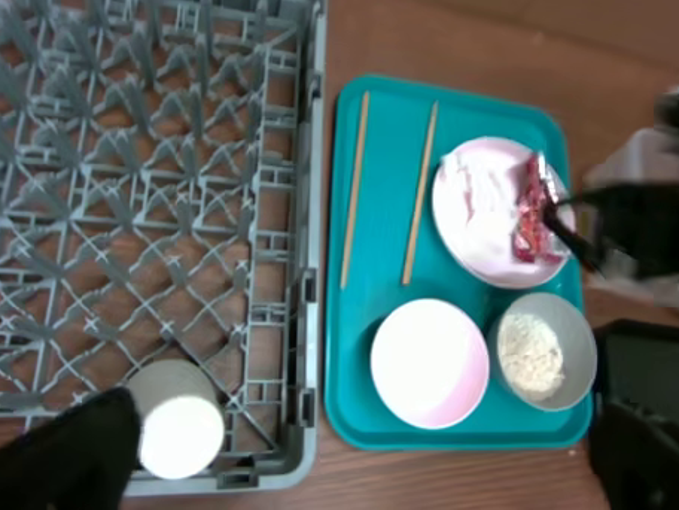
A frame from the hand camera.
The gap between the jaw tips and the round pale pink plate at pixel 429,348 is about 405 mm.
With respect to the fingers, the small white cup at pixel 170,388 is located on the left.
For the fingertips to be even with the small white cup at pixel 170,388, the arm must advance 190 mm.
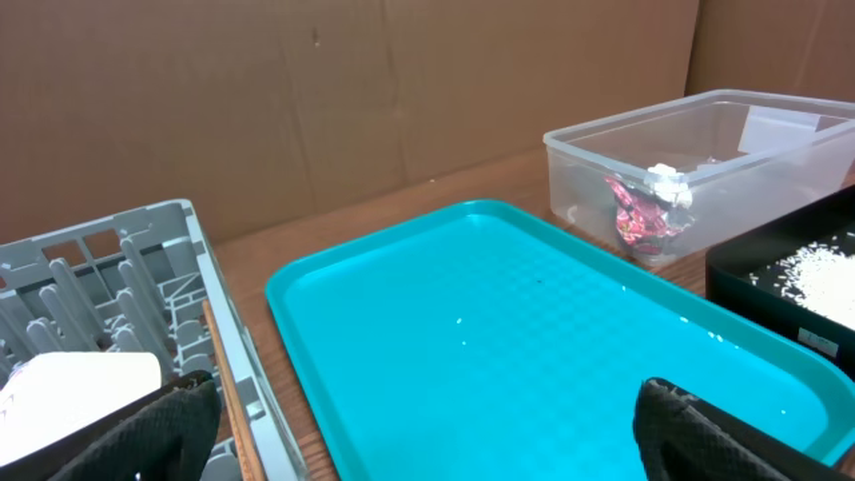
The gap between the jaw tips and the small printed label at pixel 808,338 is about 336 mm.
With respect to the fingers, the teal plastic tray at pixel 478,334 is located on the right.
For the fingertips to be even with the teal plastic tray, the arm must advance 220 mm.
